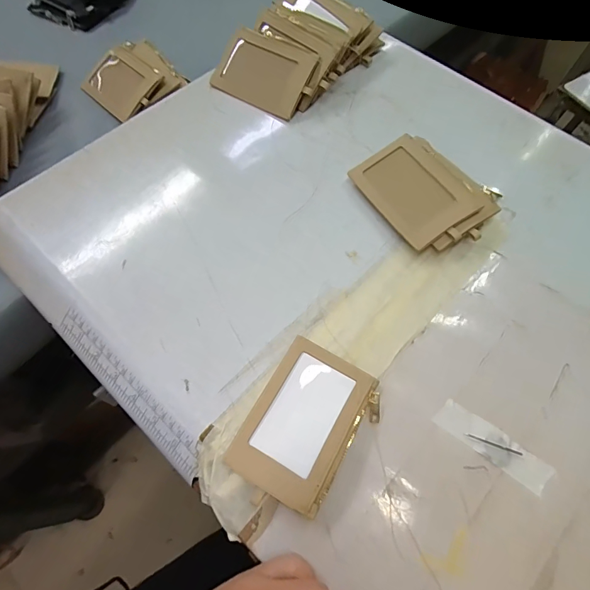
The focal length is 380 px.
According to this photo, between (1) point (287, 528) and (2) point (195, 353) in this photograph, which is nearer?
(1) point (287, 528)

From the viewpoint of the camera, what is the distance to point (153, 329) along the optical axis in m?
0.32

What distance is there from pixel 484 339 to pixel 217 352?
0.22 m

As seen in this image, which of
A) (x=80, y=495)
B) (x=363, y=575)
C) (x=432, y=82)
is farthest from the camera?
(x=80, y=495)

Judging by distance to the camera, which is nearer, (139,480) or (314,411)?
(314,411)

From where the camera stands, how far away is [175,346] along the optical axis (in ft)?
1.03

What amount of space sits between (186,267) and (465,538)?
300mm

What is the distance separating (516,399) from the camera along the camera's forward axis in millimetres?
298

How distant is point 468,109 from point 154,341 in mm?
419

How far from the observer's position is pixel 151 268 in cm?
34.2

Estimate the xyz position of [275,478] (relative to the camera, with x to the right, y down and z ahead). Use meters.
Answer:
(-0.013, 0.128, 0.265)

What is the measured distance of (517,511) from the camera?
0.27 m

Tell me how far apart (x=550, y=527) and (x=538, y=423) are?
6.9 centimetres

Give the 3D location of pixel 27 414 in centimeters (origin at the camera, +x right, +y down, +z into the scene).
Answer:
(-40.2, 18.1, 57.4)

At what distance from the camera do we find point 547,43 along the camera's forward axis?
4.279 ft

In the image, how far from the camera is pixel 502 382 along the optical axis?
30.4cm

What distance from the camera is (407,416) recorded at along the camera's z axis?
294 millimetres

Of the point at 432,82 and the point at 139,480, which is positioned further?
the point at 139,480

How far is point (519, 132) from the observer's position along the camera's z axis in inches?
16.59

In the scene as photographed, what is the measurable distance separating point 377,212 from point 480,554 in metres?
0.28

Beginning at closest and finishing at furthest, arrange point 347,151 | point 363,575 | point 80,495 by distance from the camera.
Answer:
point 363,575
point 347,151
point 80,495

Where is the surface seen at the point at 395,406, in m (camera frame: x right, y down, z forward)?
(0.078, 0.087, 0.297)

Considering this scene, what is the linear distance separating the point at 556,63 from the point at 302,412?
5.211ft
